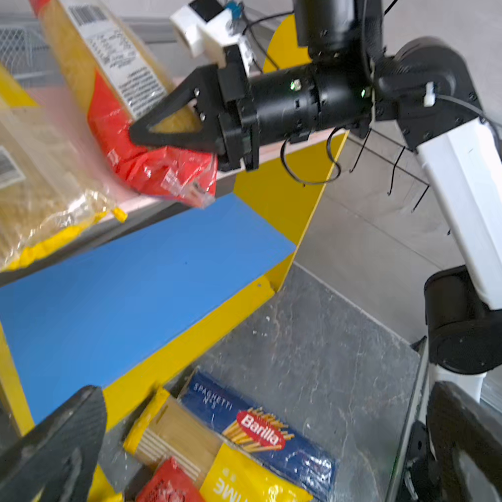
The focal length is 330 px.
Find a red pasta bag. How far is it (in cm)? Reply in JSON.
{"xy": [117, 81], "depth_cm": 27.0}
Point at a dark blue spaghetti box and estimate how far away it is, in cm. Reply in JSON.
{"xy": [246, 424], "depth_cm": 52.1}
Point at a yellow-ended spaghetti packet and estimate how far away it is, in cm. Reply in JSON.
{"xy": [34, 197], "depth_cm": 20.1}
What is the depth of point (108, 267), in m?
0.531
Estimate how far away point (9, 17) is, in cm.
42.9
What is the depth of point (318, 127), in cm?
29.0
